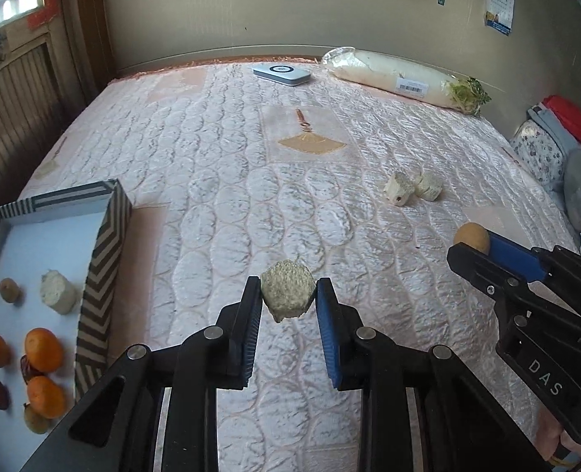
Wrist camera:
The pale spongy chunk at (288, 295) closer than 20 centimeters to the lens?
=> yes
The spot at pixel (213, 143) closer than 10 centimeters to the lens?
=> no
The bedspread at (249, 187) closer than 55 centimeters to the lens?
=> yes
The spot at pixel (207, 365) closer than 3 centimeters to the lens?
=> no
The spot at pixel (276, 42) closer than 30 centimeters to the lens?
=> no
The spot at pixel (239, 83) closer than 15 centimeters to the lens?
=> no
